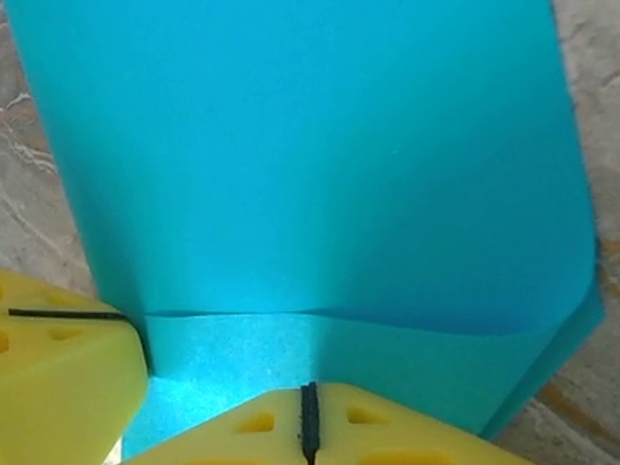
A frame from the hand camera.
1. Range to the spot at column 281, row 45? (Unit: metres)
Somewhere near 0.082 metres.
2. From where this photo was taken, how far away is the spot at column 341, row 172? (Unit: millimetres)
It's about 82 millimetres away.
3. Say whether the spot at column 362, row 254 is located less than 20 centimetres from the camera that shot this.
Yes
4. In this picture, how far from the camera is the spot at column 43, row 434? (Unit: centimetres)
The camera is 10.0 centimetres from the spot at column 43, row 434.
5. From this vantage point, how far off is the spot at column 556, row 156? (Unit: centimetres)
It's roughly 6.6 centimetres from the lens.
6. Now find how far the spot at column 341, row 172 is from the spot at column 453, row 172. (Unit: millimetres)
approx 16 millimetres
